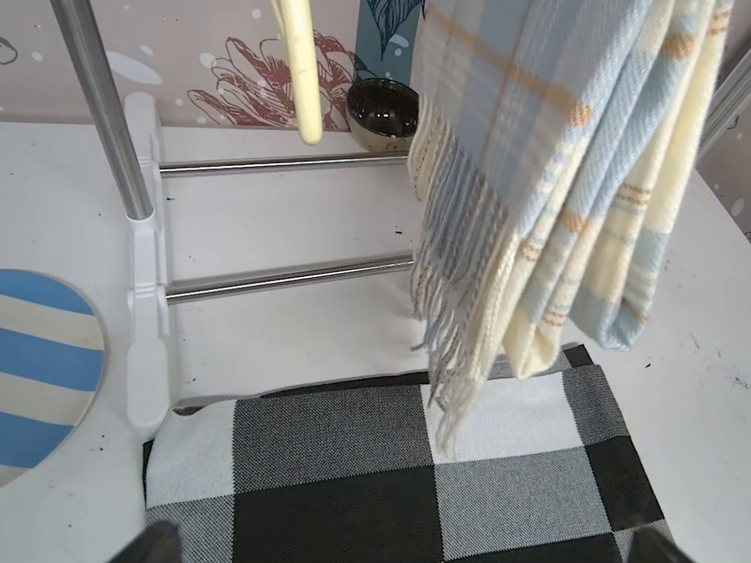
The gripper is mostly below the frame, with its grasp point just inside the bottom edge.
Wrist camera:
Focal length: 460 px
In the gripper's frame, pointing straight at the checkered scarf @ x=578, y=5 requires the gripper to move up.
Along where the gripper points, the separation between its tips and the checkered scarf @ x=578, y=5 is 17 cm.
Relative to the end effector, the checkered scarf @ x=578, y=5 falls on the right.
